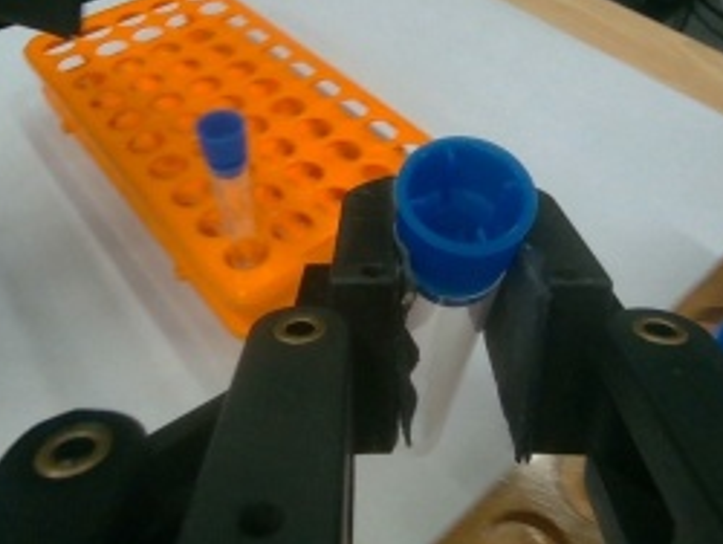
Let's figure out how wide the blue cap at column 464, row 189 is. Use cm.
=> About 1.7 cm, judging by the image.
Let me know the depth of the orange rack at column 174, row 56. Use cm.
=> About 35.3 cm.
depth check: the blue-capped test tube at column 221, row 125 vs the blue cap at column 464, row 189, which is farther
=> The blue-capped test tube is the farther one.
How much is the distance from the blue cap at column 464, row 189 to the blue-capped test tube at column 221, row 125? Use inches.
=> Just about 5.4 in.
